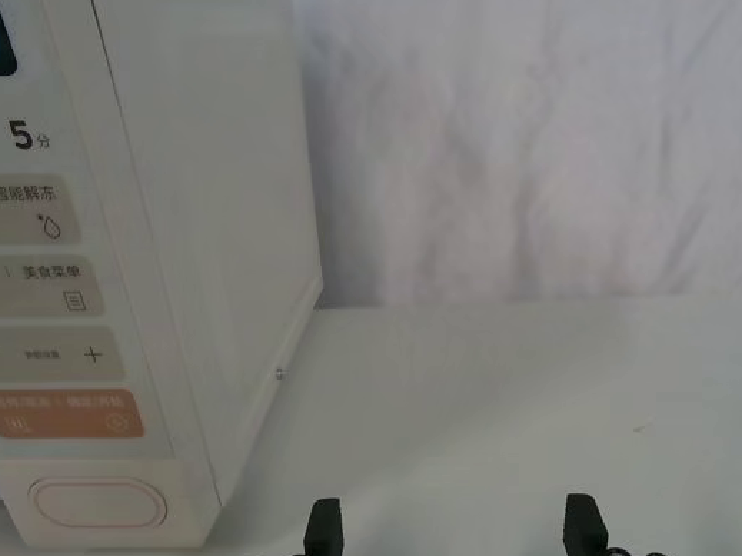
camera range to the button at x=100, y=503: 242 millimetres
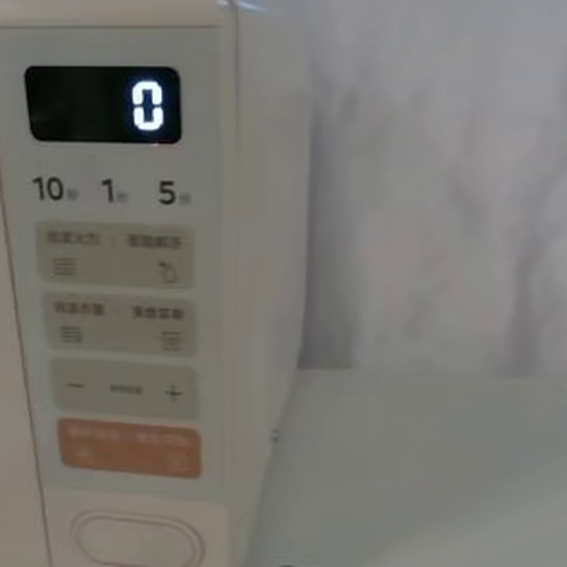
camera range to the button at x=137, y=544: 310 millimetres
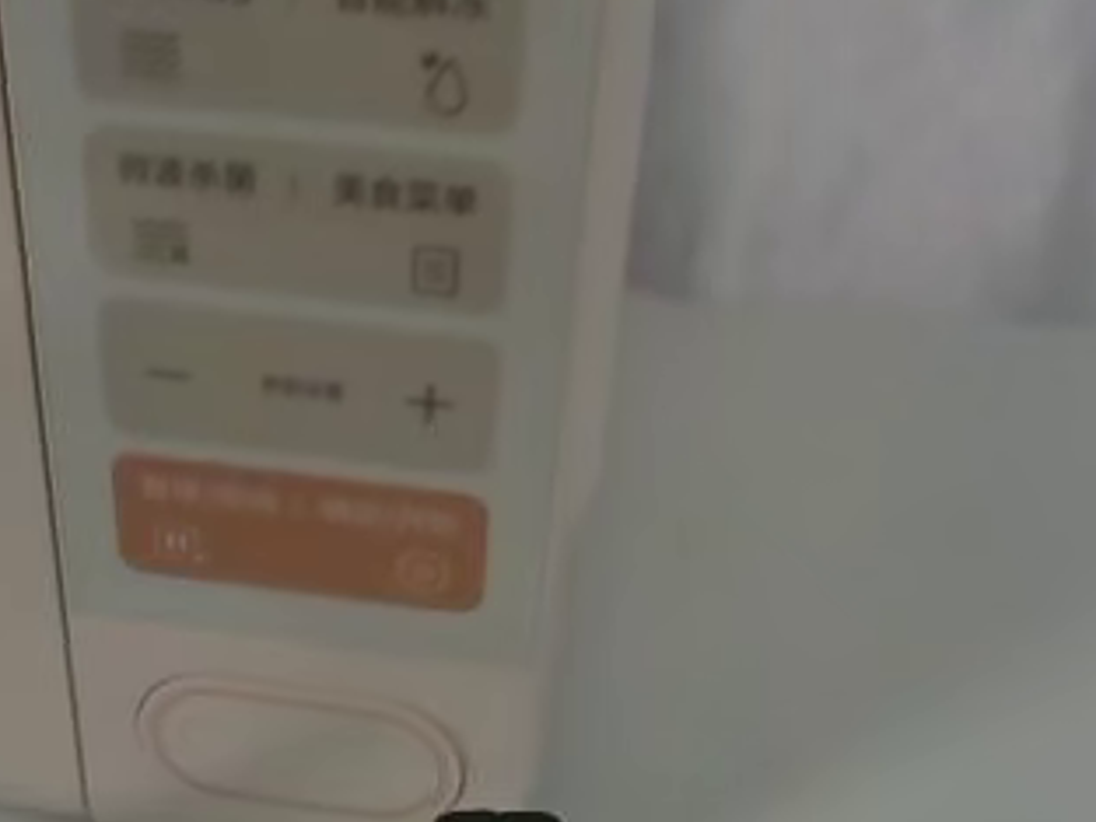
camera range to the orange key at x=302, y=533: 222 millimetres
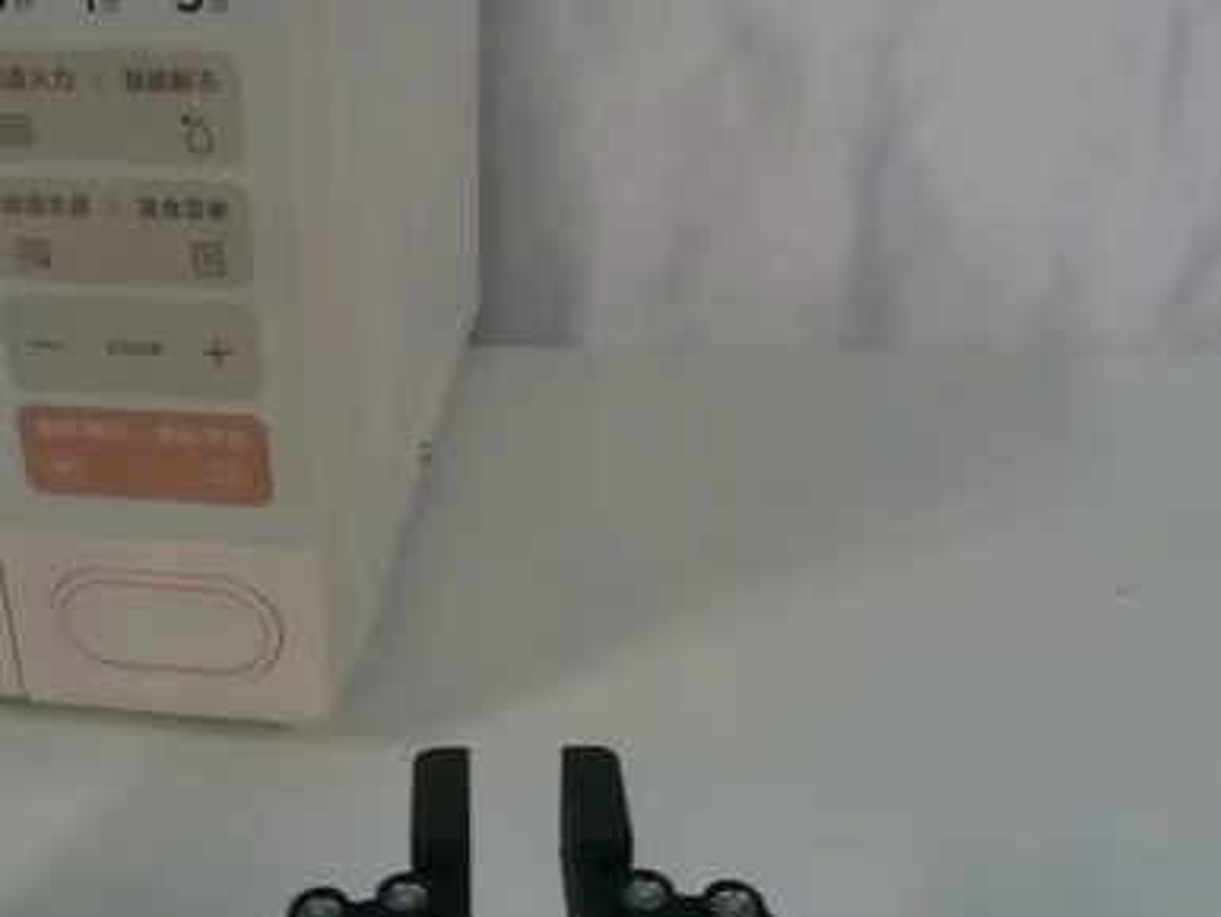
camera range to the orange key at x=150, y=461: 291 millimetres
